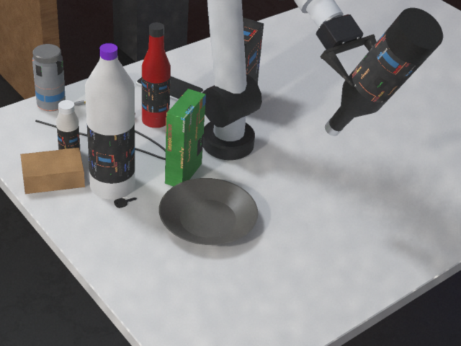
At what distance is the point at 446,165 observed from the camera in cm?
177.0

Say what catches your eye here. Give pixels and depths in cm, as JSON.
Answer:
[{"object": "plate", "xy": [208, 211], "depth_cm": 160.4}]

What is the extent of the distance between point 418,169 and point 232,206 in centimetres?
42.0

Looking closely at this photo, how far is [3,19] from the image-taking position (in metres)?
3.134

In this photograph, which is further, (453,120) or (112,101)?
(453,120)

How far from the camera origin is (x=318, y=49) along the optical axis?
2.097m

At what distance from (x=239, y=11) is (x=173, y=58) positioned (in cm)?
46.5

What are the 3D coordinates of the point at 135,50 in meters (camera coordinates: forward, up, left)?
(3.483, 0.506, 0.396)

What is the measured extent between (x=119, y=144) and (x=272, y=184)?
0.332 metres

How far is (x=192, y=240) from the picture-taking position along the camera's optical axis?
1518 mm

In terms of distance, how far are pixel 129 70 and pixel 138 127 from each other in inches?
8.88

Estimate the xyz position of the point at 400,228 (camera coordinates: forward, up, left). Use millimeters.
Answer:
(1608, -107, -325)

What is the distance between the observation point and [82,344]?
93.51 inches

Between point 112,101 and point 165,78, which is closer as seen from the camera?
point 112,101

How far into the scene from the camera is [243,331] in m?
1.389

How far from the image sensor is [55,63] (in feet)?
5.742

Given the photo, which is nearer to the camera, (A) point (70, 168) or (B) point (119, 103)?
(B) point (119, 103)

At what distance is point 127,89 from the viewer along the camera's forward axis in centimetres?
148.4
